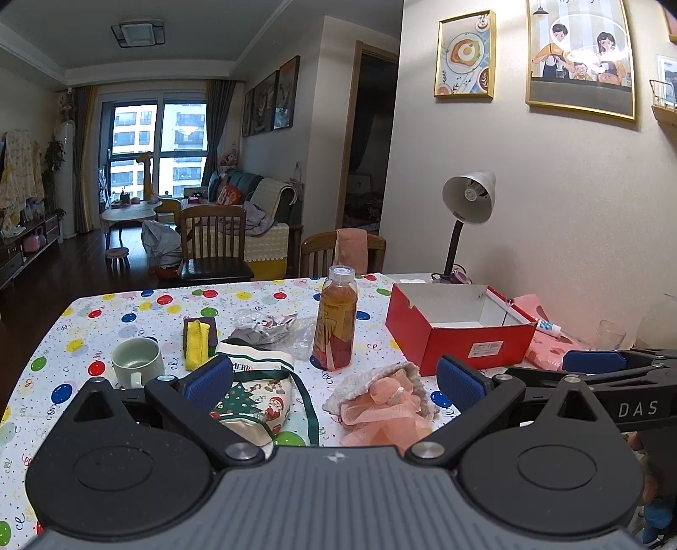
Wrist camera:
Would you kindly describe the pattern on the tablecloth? The tablecloth is white with colourful dots scattered across it.
Depth-wise, the cream Christmas-print cloth bag at (254, 391) or the polka-dot table at (140, 305): which comes first? the cream Christmas-print cloth bag
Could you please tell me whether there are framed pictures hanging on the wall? Yes, there are.
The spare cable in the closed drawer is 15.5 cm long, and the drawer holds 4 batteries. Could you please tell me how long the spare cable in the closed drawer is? 15.5 cm
How far away does the desk lamp at (466, 212) sit from the point where this was shot? Report lengths in inches. around 30.8 in
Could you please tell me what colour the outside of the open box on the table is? Red
Distance, the cream Christmas-print cloth bag at (254, 391) to the polka-dot table at (140, 305)? Report lengths in inches. around 19.0 in
